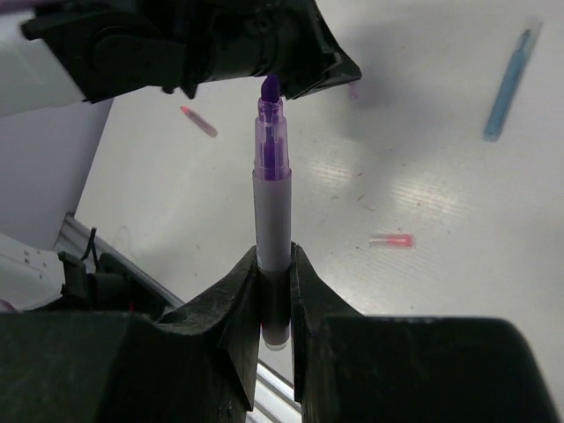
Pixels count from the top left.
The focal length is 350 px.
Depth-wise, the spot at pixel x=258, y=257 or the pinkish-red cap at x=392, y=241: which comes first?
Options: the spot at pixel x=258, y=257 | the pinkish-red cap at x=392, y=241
the spot at pixel x=258, y=257
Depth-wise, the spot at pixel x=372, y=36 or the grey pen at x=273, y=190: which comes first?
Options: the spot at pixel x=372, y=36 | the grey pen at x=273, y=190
the grey pen at x=273, y=190
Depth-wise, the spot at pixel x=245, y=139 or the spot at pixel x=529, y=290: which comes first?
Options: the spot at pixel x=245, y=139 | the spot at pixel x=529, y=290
the spot at pixel x=529, y=290
